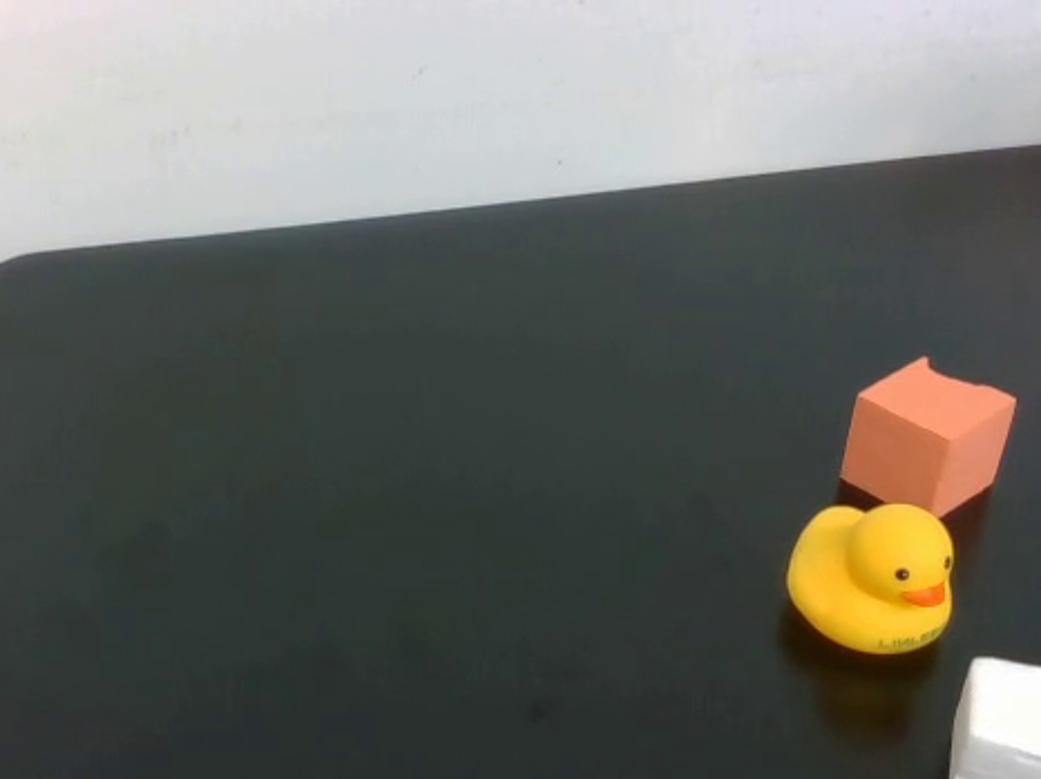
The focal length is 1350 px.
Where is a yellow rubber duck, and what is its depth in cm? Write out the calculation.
Pixel: (872, 581)
Edge pixels: (787, 579), (948, 579)
Span in pixels = 948 − 787 = 161 px
Real span ≈ 4.9 cm
Depth = focal length × real span ÷ span in pixels = 1350 × 4.9 ÷ 161 = 41.1 cm
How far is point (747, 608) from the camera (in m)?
0.448
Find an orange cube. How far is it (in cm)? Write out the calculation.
Pixel: (925, 436)
Edge pixels: (852, 417), (1000, 459)
Span in pixels = √((1000 − 852)² + (459 − 417)²) = 154 px
Real span ≈ 5.1 cm
Depth = focal length × real span ÷ span in pixels = 1350 × 5.1 ÷ 154 = 44.7 cm
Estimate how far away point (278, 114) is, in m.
0.663
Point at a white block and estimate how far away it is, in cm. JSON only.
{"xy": [1013, 739], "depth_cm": 36.9}
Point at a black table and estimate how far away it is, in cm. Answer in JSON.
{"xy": [374, 650], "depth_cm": 44.4}
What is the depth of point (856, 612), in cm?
42.2
